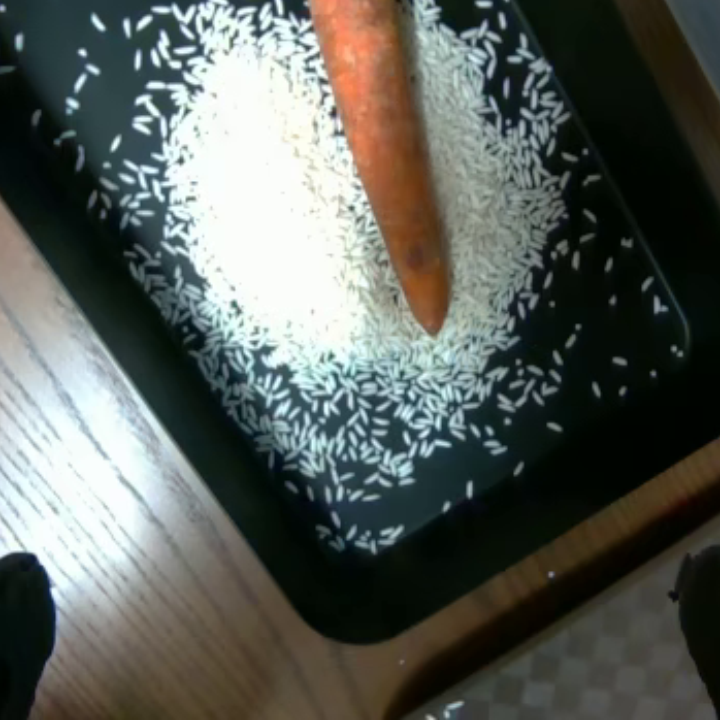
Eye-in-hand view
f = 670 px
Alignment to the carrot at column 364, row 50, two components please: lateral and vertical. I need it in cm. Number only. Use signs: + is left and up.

(-0.1, +6.4)

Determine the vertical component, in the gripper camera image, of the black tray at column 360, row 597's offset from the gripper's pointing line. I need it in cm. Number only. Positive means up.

-12.1

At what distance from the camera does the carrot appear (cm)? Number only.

20.7

